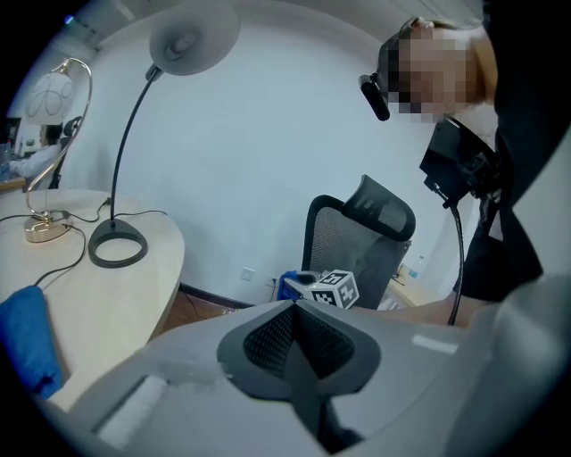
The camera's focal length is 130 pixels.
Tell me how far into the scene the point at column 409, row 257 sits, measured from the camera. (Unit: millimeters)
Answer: 1075 millimetres from the camera.
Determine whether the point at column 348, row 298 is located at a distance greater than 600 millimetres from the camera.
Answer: nope
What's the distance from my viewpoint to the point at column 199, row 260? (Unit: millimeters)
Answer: Estimated at 819 millimetres.
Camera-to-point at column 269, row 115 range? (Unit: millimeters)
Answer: Its depth is about 687 millimetres.
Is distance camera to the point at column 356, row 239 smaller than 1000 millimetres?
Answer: yep
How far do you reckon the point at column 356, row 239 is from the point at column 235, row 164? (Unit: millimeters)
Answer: Best guess: 761 millimetres.
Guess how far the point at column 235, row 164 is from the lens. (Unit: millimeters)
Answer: It's roughly 730 millimetres from the lens.
